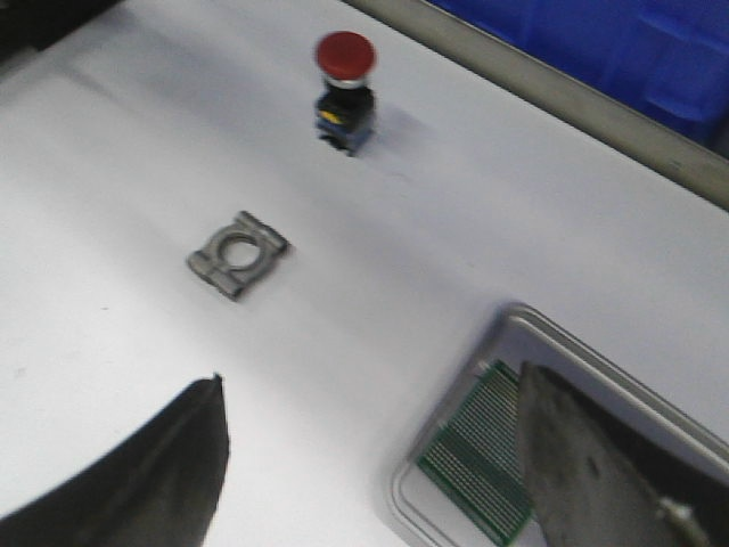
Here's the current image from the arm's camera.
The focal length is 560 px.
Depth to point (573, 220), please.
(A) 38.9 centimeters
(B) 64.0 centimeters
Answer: (A) 38.9 centimeters
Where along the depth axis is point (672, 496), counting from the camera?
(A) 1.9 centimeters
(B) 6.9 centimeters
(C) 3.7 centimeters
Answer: (B) 6.9 centimeters
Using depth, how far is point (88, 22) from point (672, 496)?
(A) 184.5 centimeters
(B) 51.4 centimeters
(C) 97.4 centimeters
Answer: (B) 51.4 centimeters
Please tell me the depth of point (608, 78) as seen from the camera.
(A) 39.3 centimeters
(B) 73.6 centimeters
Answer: (A) 39.3 centimeters
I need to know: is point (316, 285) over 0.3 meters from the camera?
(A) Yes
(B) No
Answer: (A) Yes
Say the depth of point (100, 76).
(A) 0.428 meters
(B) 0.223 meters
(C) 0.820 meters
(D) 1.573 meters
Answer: (A) 0.428 meters
